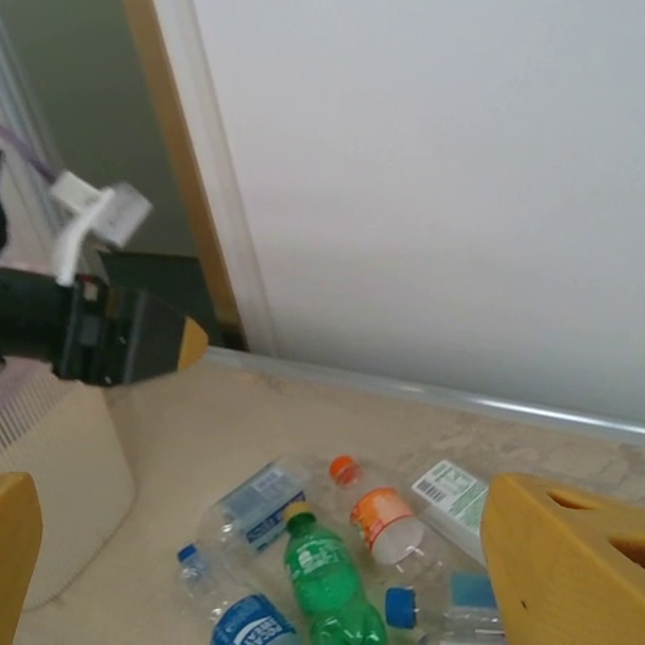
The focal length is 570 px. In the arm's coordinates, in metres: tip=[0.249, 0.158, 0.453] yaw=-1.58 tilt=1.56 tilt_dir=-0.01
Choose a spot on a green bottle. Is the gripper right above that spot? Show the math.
Green bottle: pixel (338, 609)
Where the gripper would land: below the image
Offset right in the image ≈ -0.021 m
Offset up in the image ≈ 0.229 m
Image right, in the arm's axes = (cos(yaw), sin(yaw)) = (cos(-1.58), sin(-1.58)) = (-0.009, -1.000)
Image up, in the arm's axes = (-sin(yaw), cos(yaw)) = (1.000, -0.009)
Move = offset right × image right + offset up × image up = -0.021 × (-0.009, -1.000) + 0.229 × (1.000, -0.009) = (0.229, 0.019) m
Target = tip + move = (0.249, 0.158) + (0.229, 0.019) = (0.478, 0.177) m
Distance to move = √(0.229² + 0.019²) = 0.230 m
Lined up (within 0.02 m)? 0.230 ≥ 0.02, so no
